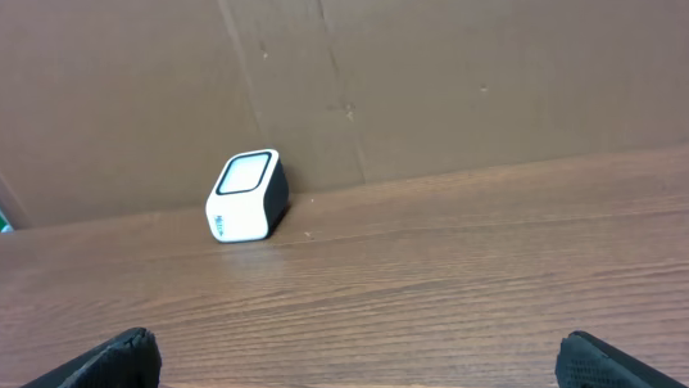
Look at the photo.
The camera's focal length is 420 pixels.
### Depth check: which is nearer the camera, the spot at pixel (427, 188) or the spot at pixel (685, 310)?
the spot at pixel (685, 310)

### Depth check: which is nearer the camera, the spot at pixel (452, 156) or the spot at pixel (157, 222)?
the spot at pixel (452, 156)

### Depth check: which is nearer the camera, the spot at pixel (204, 136) or the spot at pixel (601, 222)?
the spot at pixel (601, 222)

### Find the distance between the spot at pixel (266, 22) and the camera.
59.4 centimeters

### Judging from the image, how far is the spot at pixel (157, 222) from the spot at pixel (685, 310)?
72.6 centimeters

### how far apart the spot at pixel (266, 22) and the spot at pixel (204, 136)
22.3 centimeters

